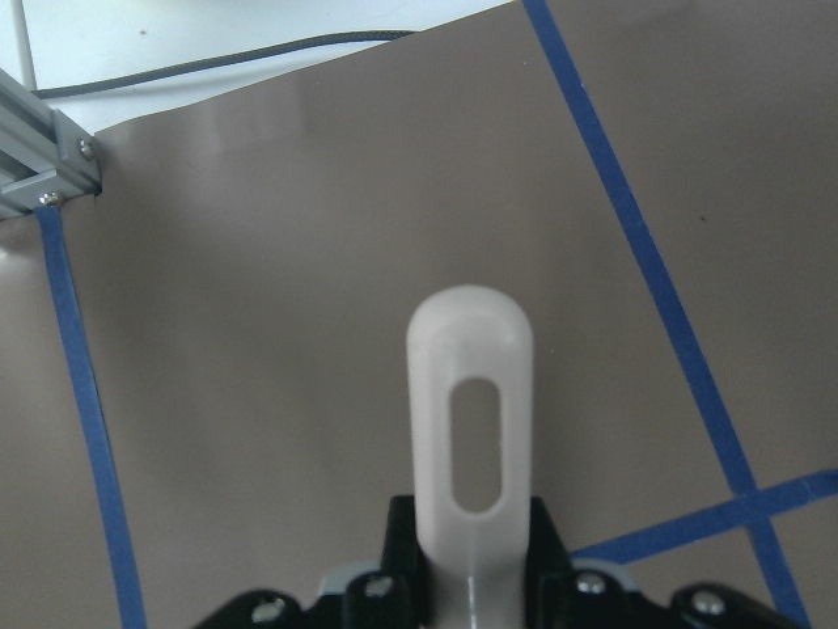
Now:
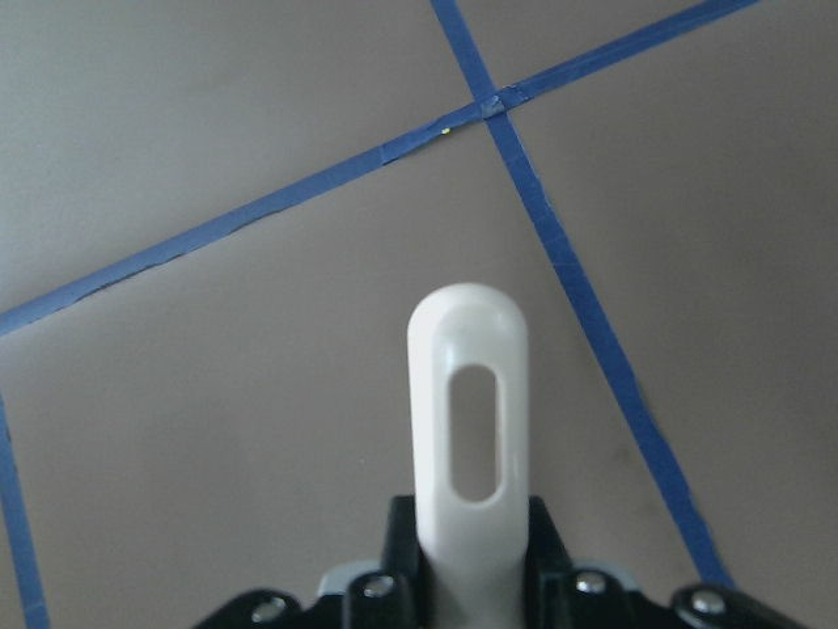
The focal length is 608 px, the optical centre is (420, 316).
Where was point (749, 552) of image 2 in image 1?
out of view
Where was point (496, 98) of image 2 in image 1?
out of view
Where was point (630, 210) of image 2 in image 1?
out of view
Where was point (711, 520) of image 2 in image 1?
out of view
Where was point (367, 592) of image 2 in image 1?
on the gripper
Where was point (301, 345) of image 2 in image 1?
out of view
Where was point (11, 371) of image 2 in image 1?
out of view
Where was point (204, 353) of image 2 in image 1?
out of view
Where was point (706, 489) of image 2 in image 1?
out of view
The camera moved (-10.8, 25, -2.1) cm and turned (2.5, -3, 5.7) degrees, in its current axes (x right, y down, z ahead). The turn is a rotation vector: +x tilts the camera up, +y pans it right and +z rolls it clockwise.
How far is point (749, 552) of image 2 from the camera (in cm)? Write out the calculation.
Same point in image 1: out of view, so can't triangulate
Depth ≈ 20.4 cm
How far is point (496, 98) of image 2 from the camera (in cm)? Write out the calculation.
Same point in image 1: out of view, so can't triangulate
Depth ≈ 25.3 cm
